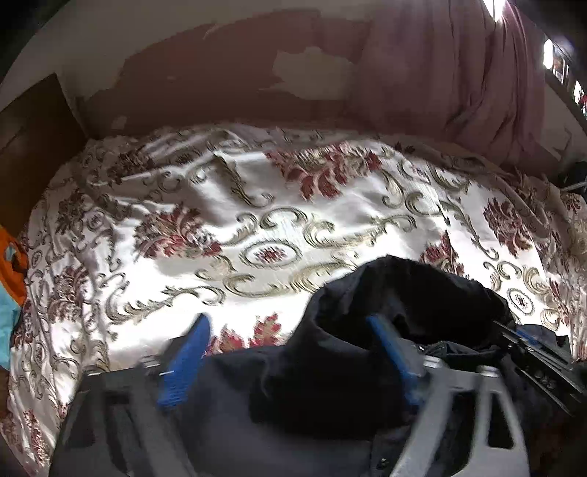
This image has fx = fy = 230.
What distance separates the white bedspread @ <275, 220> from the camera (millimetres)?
approximately 341 millimeters
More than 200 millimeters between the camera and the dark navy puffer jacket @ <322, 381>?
no
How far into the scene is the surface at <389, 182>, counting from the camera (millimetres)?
approximately 334 millimeters
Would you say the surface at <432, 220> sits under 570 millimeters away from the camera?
yes
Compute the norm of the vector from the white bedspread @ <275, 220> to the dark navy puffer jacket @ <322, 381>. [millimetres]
approximately 265 millimeters
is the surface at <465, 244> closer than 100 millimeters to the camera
no
